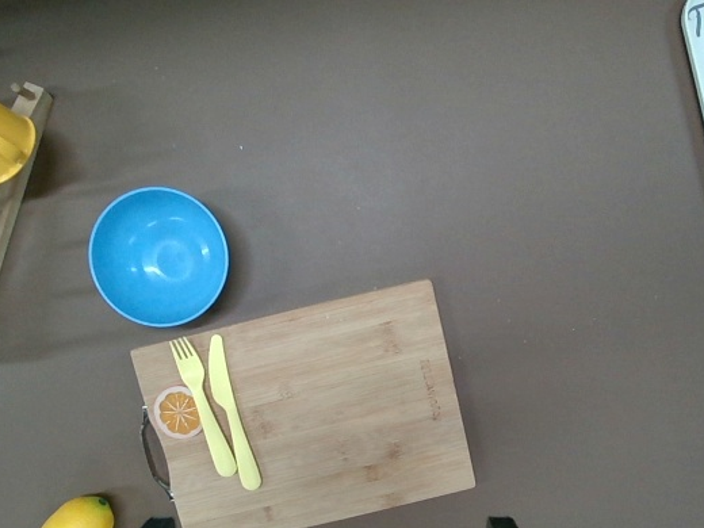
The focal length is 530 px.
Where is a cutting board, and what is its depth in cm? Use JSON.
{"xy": [344, 385], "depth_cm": 56.5}
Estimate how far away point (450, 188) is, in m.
0.558
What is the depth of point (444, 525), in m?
0.597
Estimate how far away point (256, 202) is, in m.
0.555
